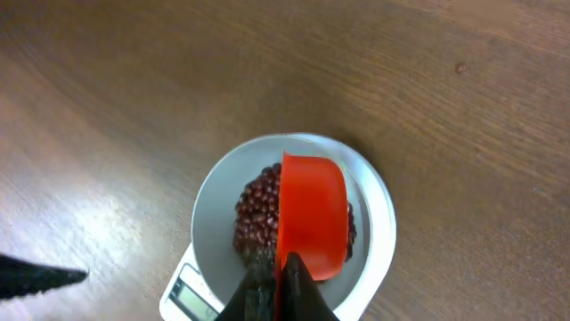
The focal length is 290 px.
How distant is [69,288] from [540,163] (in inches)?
18.58

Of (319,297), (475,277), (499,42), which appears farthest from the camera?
(499,42)

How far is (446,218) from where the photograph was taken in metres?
0.23

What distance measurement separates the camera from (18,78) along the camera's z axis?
0.42 metres

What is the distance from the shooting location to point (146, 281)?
29.7cm

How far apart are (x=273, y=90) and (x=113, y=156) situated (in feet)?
0.68

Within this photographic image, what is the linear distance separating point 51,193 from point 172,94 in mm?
204

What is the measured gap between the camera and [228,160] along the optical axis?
0.20 metres

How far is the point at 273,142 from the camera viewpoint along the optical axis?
0.648ft

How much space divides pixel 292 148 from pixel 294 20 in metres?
0.17

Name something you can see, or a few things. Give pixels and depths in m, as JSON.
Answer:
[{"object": "white bowl", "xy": [212, 209], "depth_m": 0.213}, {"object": "red scoop", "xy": [311, 214], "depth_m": 0.108}, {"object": "beans", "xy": [254, 209], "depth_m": 0.225}]

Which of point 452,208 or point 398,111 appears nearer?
point 452,208

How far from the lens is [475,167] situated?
229 mm

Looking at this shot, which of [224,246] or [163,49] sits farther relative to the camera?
[163,49]

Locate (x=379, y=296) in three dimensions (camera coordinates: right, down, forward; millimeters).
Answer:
(79, 110, 232)

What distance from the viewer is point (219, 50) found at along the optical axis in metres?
0.32

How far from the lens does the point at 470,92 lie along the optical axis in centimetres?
24.0

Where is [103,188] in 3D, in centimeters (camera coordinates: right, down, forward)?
(-20.9, 3.4, 33.6)
